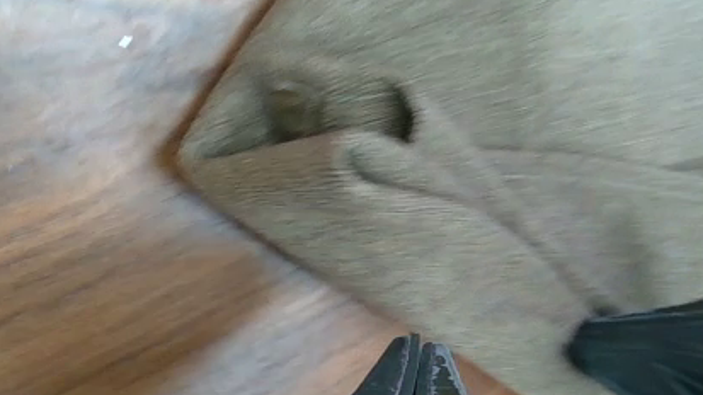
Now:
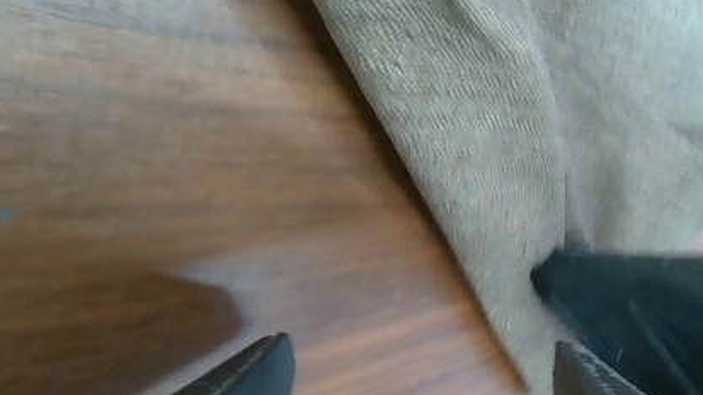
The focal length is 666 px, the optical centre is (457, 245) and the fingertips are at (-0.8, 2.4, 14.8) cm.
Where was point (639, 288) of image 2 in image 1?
[654, 349]
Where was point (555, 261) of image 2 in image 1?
[584, 334]
